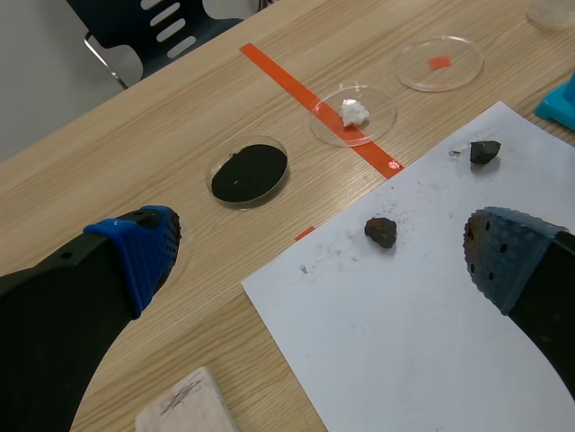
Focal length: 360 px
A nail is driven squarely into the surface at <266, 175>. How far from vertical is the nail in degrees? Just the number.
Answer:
3
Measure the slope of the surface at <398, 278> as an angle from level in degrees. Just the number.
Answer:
0
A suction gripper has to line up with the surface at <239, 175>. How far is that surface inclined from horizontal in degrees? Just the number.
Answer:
2
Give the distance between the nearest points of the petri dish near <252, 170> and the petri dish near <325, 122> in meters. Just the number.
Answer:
0.04
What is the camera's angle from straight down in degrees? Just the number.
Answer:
36
